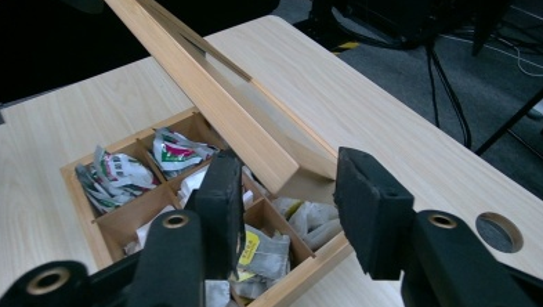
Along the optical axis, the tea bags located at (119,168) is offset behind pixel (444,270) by 23.9 centimeters.
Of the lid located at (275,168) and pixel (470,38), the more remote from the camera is pixel (470,38).
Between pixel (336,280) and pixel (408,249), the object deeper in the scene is pixel (336,280).
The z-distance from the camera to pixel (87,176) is 29.3 centimeters.
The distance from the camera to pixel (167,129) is 33.5 centimeters.
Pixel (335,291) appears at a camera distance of 30.7 centimeters.
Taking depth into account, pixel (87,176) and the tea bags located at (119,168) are 3.3 centimeters apart.
